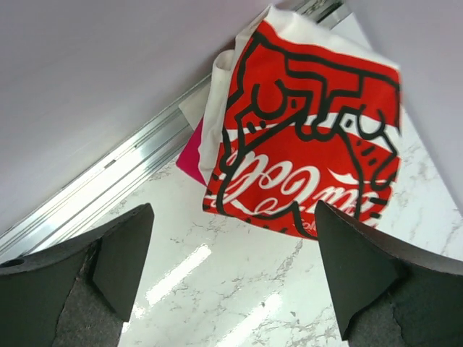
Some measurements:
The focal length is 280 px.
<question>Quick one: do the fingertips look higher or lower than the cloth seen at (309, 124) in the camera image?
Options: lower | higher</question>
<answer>lower</answer>
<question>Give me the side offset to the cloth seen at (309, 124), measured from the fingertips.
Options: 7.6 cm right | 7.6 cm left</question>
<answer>7.6 cm right</answer>
